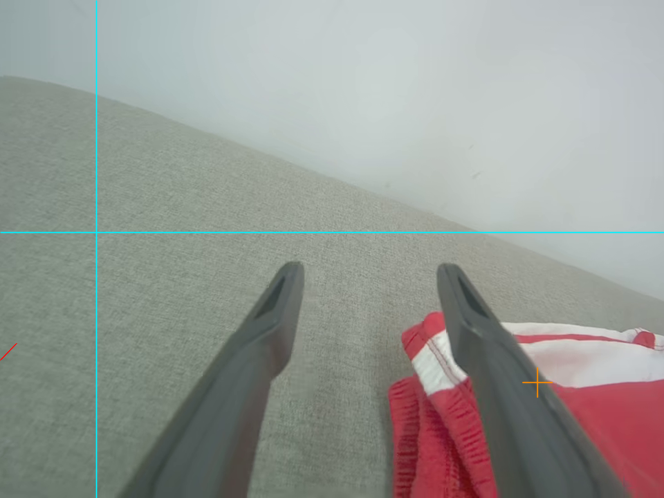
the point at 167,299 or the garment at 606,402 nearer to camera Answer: point at 167,299
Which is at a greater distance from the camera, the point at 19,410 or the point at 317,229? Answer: point at 317,229
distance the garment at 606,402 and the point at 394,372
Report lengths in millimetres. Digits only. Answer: 177
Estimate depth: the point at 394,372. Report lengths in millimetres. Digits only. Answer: 192
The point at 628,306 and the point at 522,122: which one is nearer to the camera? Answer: point at 628,306
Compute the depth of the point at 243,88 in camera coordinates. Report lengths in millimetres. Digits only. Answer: 481
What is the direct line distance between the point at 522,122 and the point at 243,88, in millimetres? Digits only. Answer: 394
